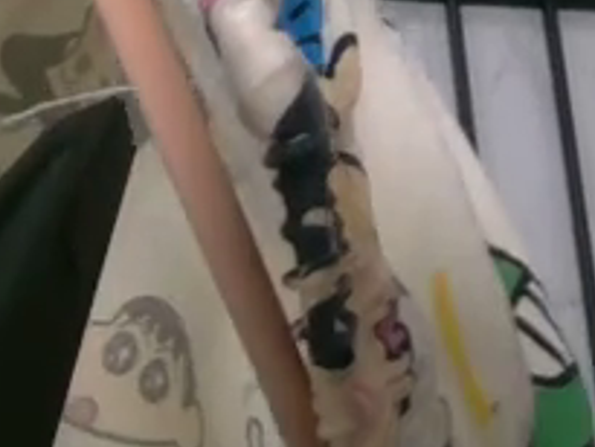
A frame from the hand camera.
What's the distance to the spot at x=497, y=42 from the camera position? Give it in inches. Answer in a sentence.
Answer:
It's 45.8 inches away.
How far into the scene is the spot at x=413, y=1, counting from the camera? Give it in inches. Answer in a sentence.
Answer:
The camera is 44.8 inches from the spot at x=413, y=1.
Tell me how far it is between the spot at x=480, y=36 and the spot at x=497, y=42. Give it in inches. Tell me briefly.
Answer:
Close to 1.0 inches.
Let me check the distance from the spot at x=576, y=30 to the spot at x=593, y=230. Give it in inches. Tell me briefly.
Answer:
10.5 inches or so.
